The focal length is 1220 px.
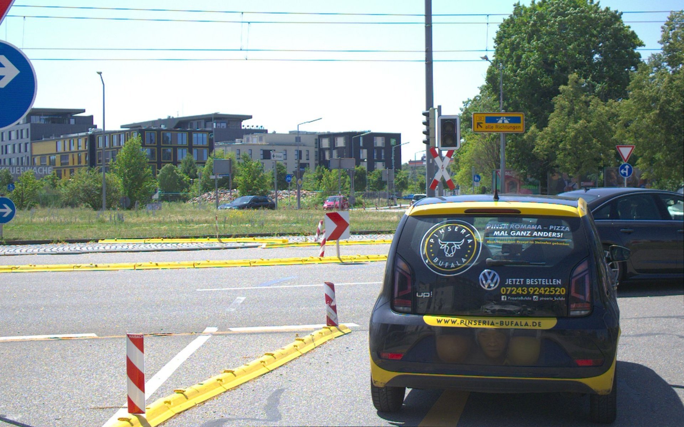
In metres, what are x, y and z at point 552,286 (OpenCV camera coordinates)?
(1.30, 0.47, 7.48)

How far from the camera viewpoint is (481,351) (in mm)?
7446

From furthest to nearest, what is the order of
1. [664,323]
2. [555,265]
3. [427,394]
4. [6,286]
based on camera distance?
[6,286] > [664,323] > [555,265] > [427,394]

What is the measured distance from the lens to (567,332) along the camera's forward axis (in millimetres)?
7551

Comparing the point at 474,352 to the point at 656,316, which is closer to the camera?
the point at 474,352

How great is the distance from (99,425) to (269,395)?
4.99 ft

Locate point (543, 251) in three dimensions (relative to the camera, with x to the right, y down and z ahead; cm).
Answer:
(125, 26, 752)

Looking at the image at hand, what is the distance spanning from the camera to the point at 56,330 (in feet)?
42.7

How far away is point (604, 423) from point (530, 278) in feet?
3.37

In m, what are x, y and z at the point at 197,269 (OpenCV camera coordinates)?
(-2.43, 1.03, 20.91)

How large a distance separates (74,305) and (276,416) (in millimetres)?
7603

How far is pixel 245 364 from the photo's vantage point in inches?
417

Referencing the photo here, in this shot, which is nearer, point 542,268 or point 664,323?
point 542,268

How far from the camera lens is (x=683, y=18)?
232ft

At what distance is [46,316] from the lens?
1417 centimetres

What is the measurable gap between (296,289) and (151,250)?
335 inches

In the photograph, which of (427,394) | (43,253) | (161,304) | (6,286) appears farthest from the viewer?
(43,253)

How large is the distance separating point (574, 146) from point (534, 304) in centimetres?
6937

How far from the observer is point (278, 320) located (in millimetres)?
13951

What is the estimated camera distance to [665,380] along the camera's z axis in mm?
9922

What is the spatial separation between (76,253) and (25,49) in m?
16.7

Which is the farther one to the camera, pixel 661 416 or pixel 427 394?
pixel 661 416

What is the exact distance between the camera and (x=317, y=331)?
13069 mm
